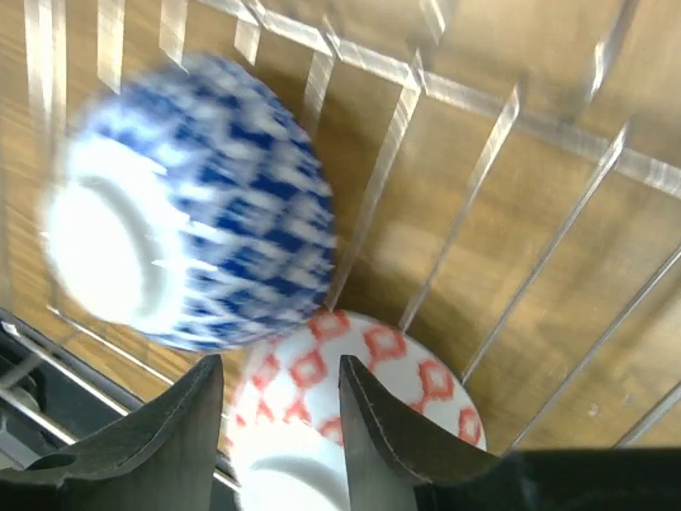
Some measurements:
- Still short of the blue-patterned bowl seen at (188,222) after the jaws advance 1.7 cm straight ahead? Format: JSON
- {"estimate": true}
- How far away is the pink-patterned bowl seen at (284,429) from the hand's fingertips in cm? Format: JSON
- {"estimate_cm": 4.2}
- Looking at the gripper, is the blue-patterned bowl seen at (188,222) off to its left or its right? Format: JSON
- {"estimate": "left"}
